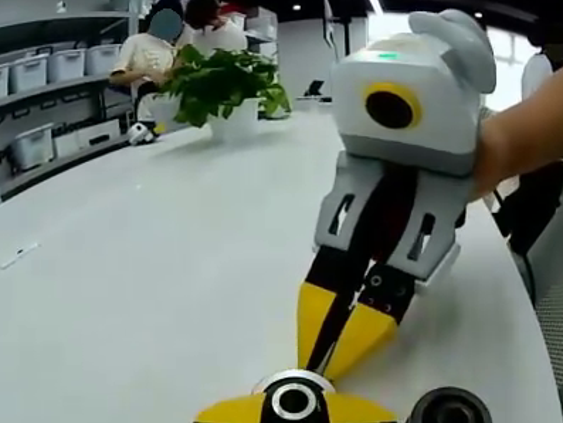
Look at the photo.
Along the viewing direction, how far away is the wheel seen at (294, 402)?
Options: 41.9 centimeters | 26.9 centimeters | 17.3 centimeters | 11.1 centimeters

11.1 centimeters

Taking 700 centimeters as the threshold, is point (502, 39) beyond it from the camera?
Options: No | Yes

No

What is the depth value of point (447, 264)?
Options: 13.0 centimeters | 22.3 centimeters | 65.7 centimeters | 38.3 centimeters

13.0 centimeters

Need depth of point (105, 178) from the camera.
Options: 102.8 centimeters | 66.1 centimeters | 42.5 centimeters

66.1 centimeters

